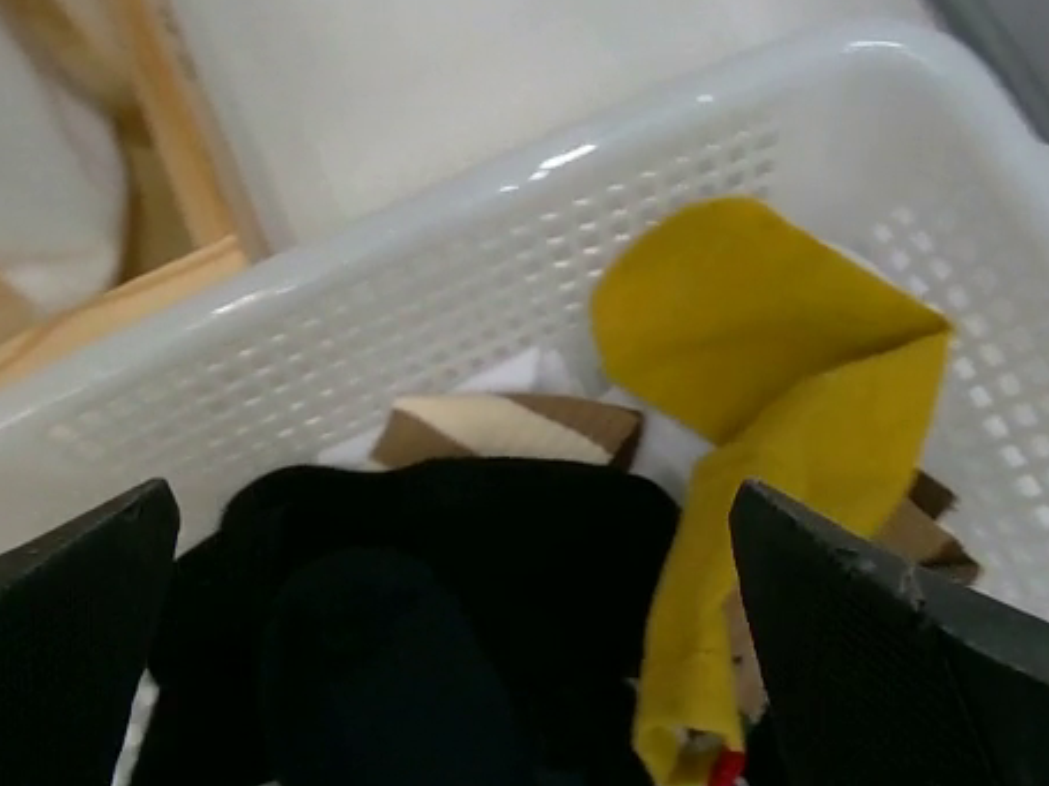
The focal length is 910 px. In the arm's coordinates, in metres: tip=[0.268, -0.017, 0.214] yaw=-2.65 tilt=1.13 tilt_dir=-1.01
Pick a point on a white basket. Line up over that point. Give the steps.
White basket: at (874, 132)
Spot straight below the gripper: (523, 551)
Gap right in the image: about 0.114 m
Gap up in the image: about 0.124 m
Image right, in the arm's axes = (cos(yaw), sin(yaw)) = (cos(-2.65), sin(-2.65)) = (-0.882, -0.472)
Image up, in the arm's axes = (-sin(yaw), cos(yaw)) = (0.472, -0.882)
Move = gap right * image right + gap up * image up = 0.114 * (-0.882, -0.472) + 0.124 * (0.472, -0.882) = (-0.042, -0.163) m
New position = tip + move = (0.268, -0.017) + (-0.042, -0.163) = (0.226, -0.180) m
Distance to move = sqrt((-0.042)^2 + (-0.163)^2) = 0.168 m
Lined up before moving (within 0.02 m)? 0.168 >= 0.02, so no
